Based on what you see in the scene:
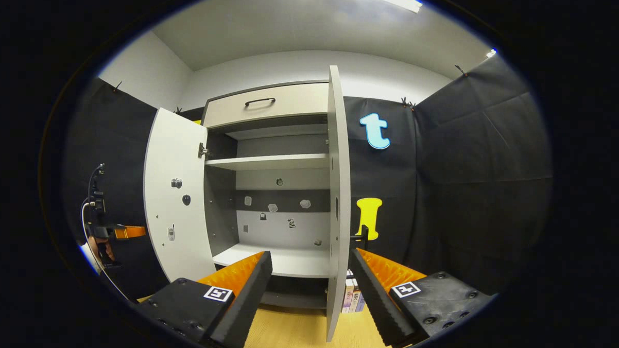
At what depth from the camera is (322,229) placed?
0.650 m

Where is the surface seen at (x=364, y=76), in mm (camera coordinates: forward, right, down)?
(832, 399, -812)

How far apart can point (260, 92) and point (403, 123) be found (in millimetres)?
814

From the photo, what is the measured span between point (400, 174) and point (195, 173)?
946mm

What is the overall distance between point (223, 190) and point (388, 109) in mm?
1020

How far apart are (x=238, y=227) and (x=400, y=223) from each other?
2.886 ft

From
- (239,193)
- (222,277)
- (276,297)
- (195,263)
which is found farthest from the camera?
(239,193)

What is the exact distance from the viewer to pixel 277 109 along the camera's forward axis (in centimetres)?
40.5

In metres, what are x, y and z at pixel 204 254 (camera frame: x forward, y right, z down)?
(0.361, -0.363, 0.300)

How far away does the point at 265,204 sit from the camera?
668 millimetres

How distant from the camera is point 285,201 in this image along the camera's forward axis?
66.8 centimetres

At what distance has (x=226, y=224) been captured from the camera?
56.2 centimetres

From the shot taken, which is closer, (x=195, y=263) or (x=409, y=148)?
(x=195, y=263)

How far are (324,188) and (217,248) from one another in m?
0.537

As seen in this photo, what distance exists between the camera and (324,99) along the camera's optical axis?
1.304 feet

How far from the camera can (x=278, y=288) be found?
491 millimetres

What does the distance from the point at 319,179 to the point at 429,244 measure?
0.774 metres

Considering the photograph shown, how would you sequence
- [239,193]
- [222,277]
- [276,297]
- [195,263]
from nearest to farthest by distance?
[222,277], [195,263], [276,297], [239,193]

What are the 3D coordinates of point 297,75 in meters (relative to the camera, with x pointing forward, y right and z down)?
(0.885, -0.077, -0.816)

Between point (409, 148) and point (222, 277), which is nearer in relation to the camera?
point (222, 277)

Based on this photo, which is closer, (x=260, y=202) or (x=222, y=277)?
(x=222, y=277)

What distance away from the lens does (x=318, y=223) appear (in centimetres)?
65.3

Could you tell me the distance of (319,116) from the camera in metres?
0.417
